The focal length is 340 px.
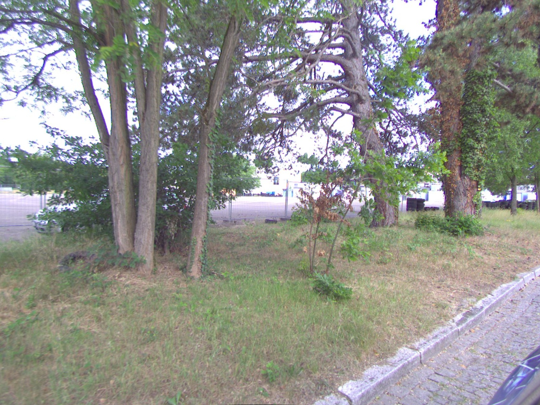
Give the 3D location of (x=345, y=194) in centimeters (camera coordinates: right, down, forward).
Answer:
(113, -12, 505)

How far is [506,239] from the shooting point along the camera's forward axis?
366 inches

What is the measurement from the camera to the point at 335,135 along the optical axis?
17.7m

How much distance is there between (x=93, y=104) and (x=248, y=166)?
3.06 metres

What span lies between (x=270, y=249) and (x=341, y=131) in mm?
12769

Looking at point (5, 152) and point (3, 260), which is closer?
point (3, 260)

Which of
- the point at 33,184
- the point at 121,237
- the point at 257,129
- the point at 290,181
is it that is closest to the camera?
the point at 121,237

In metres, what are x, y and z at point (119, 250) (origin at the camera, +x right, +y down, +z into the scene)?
(-2.17, 0.66, 4.78)

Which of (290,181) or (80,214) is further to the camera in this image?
(290,181)

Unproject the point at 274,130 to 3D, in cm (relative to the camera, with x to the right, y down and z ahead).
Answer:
(20, -337, 1635)

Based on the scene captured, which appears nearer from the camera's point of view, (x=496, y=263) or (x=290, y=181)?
(x=496, y=263)

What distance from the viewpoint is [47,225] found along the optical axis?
249 inches

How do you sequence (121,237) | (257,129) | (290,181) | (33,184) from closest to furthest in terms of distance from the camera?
(121,237) < (33,184) < (257,129) < (290,181)

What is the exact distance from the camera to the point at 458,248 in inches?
292

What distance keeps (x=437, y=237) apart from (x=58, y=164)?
8529 millimetres

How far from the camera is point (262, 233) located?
9702 millimetres

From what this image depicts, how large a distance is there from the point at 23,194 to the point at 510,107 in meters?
14.3

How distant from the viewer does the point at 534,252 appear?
8363 mm

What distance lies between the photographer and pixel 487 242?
8.68m

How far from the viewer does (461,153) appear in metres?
10.4

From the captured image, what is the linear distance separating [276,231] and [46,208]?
5744 millimetres

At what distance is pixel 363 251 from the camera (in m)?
7.23

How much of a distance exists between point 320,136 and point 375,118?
46.8 ft
